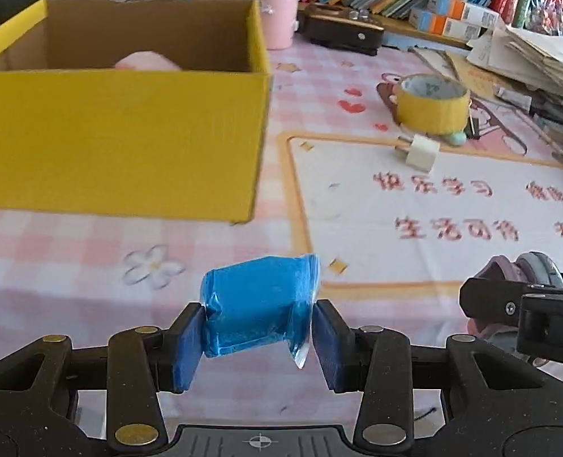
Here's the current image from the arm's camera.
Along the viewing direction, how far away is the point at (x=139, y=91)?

I'd estimate 22.9 cm.

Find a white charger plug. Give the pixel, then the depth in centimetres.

(x=419, y=153), 39.5 cm

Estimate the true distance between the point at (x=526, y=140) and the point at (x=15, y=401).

Close to 62.2 cm.

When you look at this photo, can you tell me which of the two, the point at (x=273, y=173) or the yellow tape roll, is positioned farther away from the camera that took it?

The yellow tape roll is farther.

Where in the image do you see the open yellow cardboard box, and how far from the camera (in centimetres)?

(x=102, y=142), 24.9 cm

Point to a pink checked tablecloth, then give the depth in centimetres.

(x=34, y=255), 25.6 cm

